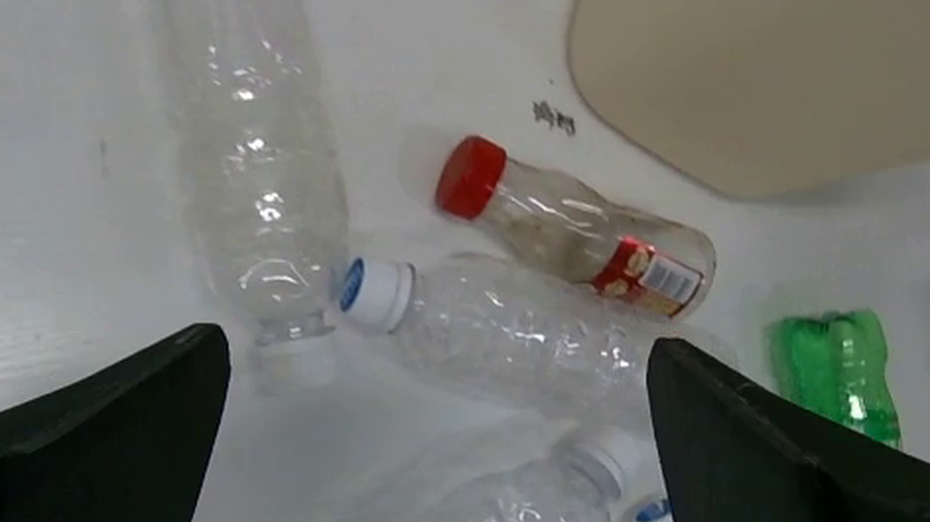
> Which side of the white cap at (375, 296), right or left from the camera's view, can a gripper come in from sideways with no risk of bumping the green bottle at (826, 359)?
left
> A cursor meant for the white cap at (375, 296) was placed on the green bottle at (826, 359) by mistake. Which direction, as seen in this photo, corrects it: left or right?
left
